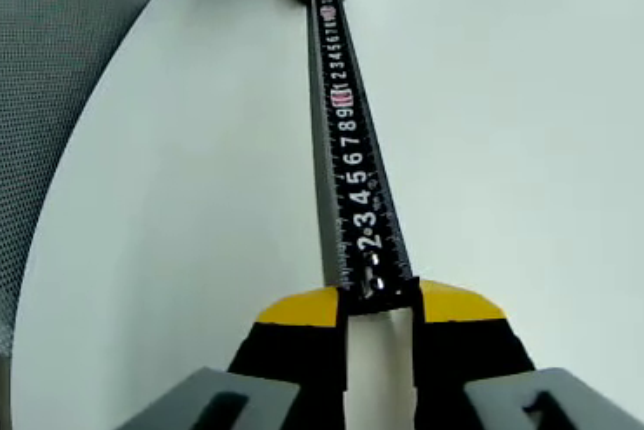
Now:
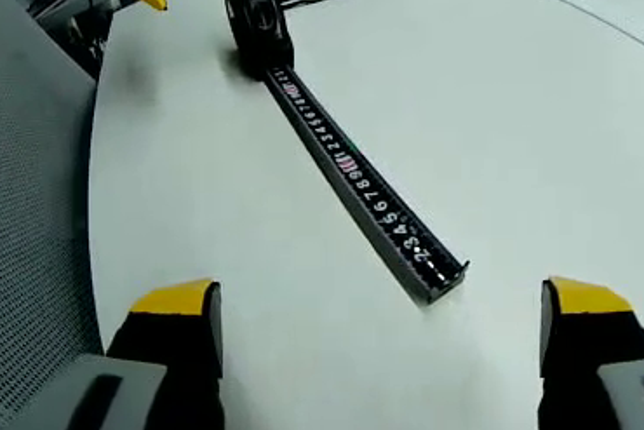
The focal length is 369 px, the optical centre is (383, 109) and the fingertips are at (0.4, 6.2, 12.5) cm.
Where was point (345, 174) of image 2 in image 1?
[331, 110]
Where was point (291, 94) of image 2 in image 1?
[325, 17]
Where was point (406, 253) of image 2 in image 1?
[349, 230]
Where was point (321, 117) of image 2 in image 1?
[342, 43]
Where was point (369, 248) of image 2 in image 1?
[314, 209]
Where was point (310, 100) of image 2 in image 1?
[342, 24]
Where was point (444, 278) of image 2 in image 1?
[382, 288]
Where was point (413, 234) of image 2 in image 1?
[373, 208]
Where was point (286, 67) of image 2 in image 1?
out of view
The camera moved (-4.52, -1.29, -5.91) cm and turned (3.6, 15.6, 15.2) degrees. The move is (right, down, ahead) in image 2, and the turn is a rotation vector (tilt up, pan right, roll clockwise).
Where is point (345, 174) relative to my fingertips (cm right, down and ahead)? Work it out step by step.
Same point in image 1: (331, 110)
Lens distortion: small
Corrected for the turn = (331, 110) rotated by (-3.6, -15.6, -15.2) degrees = (228, 163)
Parallax in x = 228 - 345 = -117 px
Pixels from centre = 228 - 383 = -155 px
Depth = (focal length * move right - pixels from centre * move ahead) / parallax = (369 * (-4.52) - (-155) * (-5.91)) / (-117) = (-1667.88 - 916.05) / (-117) = -2583.93 / (-117) = 22.1 cm
Right of the camera = (x - centre x) * depth / focal length = (345 - 383) * 22.1 / 369 = -2.3 cm
Down from the camera = (y - centre y) * depth / focal length = (174 - 109) * 22.1 / 369 = 3.9 cm
Offset = (right, down, depth) - fingertips = (-2.3, 3.9, 22.1) - (0.4, 6.2, 12.5) = (-2.7, -2.3, 9.6) cm
Is that point where the fingertips would close? no
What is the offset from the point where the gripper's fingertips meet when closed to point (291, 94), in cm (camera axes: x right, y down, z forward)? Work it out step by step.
Same point in image 1: (325, 17)
Lens distortion: small
Corrected for the turn = (325, 17) rotated by (-3.6, -15.6, -15.2) degrees = (195, 68)
Parallax in x = 195 - 291 = -96 px
Pixels from centre = 195 - 383 = -188 px
Depth = (focal length * move right - pixels from centre * move ahead) / parallax = (369 * (-4.52) - (-188) * (-5.91)) / (-96) = (-1667.88 - 1111.08) / (-96) = -2778.96 / (-96) = 28.9 cm
Right of the camera ≈ -7.4 cm
Down from the camera ≈ -1.2 cm
Offset = (right, down, depth) - fingertips = (-7.4, -1.2, 28.9) - (0.4, 6.2, 12.5) = (-7.8, -7.4, 16.4) cm
Is that point where the fingertips would close? no
